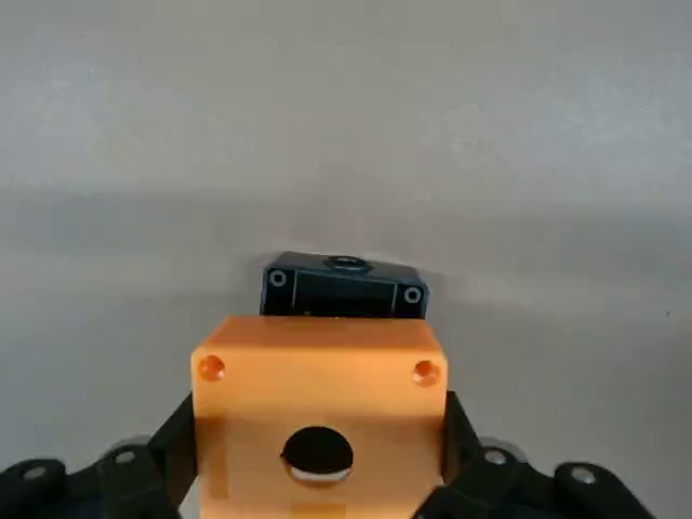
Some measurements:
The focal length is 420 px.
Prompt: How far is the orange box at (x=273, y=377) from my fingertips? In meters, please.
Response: 0.040 m.

